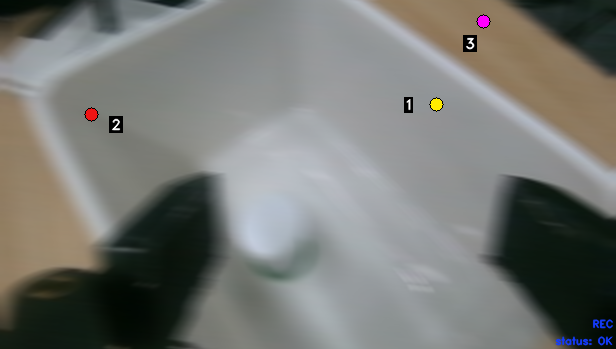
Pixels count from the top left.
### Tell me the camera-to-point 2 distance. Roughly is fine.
21 centimetres

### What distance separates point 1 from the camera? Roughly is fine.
20 centimetres

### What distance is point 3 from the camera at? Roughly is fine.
39 centimetres

